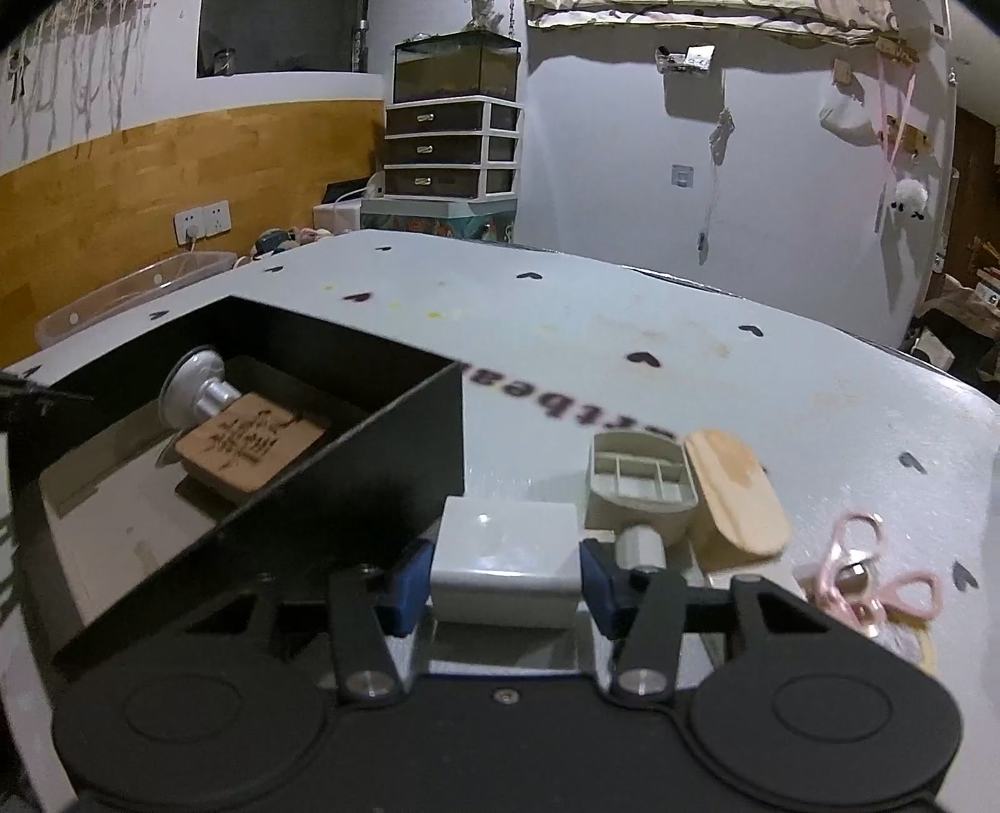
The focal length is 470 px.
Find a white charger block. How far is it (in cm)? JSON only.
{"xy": [507, 551], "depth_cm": 12.8}
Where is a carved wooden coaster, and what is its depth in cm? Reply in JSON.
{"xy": [250, 441], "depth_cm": 20.7}
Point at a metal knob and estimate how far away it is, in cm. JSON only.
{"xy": [200, 391], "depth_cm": 22.5}
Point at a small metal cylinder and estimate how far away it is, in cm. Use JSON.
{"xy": [639, 546], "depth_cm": 17.0}
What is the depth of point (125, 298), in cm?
64.8
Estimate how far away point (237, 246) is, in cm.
105.5
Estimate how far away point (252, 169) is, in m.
0.991
